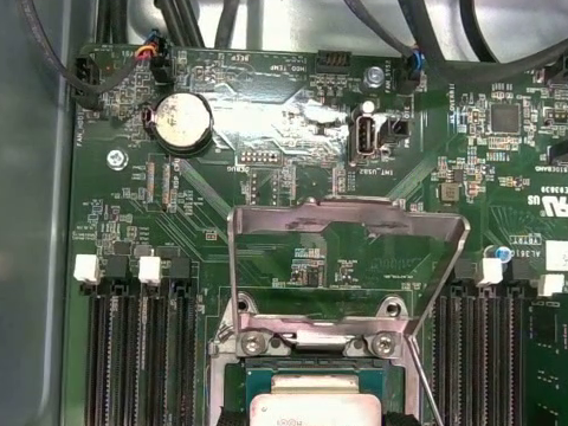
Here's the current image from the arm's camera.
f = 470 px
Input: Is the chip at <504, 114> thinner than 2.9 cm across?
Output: Yes
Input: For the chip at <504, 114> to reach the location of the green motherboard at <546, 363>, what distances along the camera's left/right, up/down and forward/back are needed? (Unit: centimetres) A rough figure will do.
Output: 0 cm to the right, 9 cm down and 2 cm back
